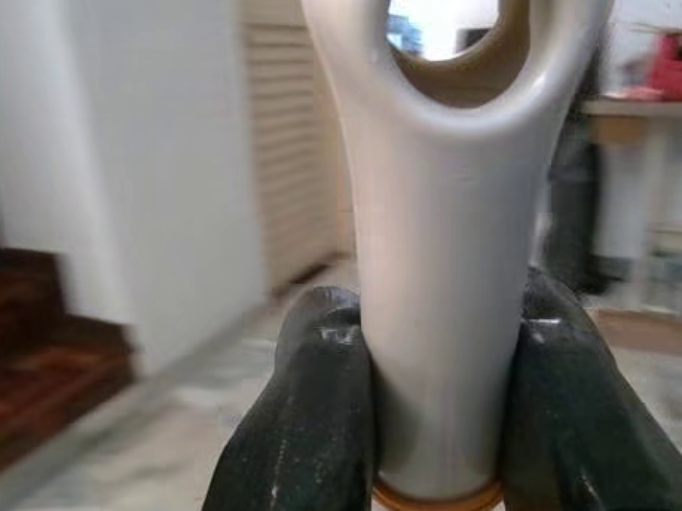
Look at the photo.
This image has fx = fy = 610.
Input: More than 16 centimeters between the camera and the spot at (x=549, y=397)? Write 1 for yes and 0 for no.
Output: 0
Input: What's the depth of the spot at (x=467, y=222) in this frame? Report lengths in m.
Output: Its depth is about 0.063 meters.
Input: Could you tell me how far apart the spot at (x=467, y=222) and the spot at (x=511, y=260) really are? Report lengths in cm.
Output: Around 0.8 centimeters, point to point.
